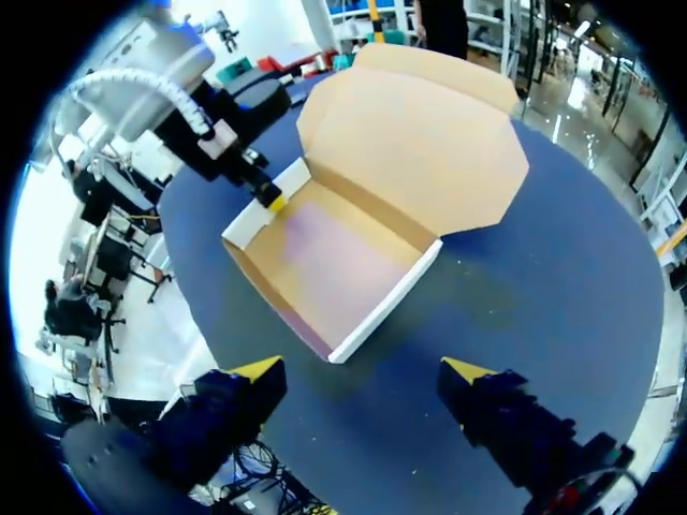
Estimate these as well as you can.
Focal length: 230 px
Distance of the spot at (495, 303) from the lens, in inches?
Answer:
7.8 inches
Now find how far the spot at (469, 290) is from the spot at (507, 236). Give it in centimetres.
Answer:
8.9 centimetres
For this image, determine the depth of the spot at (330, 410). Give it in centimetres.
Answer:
18.7 centimetres
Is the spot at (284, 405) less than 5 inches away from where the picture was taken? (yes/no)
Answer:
no
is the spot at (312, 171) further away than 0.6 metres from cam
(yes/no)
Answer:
no
